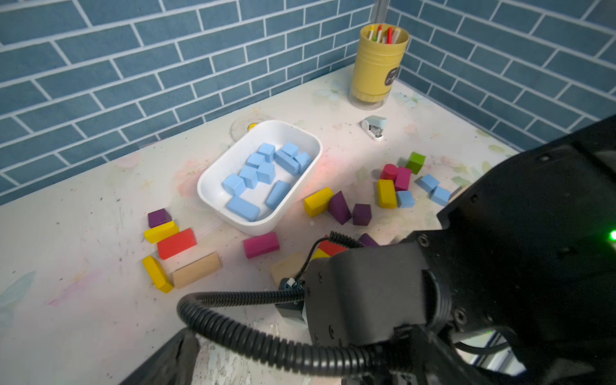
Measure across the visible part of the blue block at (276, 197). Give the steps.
Actual size ≈ 6.5 cm
Edge pixels: (269, 208), (286, 182)
Apparent size = √((286 − 269)² + (208 − 182)²) = 31 px
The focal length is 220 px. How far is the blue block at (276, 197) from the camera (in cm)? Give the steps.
Depth = focal length × actual size / apparent size = 220 × 6.5 / 31 = 46.1 cm
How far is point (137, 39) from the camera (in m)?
0.415
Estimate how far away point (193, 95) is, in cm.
54.0
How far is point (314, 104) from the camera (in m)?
0.614
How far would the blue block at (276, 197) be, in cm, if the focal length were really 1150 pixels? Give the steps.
Depth = focal length × actual size / apparent size = 1150 × 6.5 / 31 = 241.1 cm
